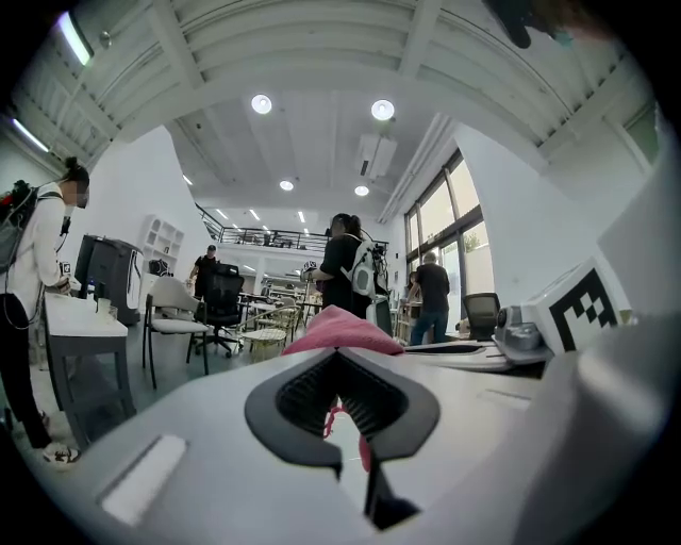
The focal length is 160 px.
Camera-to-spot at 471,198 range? Approximately 2.58m.
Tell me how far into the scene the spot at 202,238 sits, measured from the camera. Approximately 3.76m.
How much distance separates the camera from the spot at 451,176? Approximately 3.19m.
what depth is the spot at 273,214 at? Approximately 6.79m.
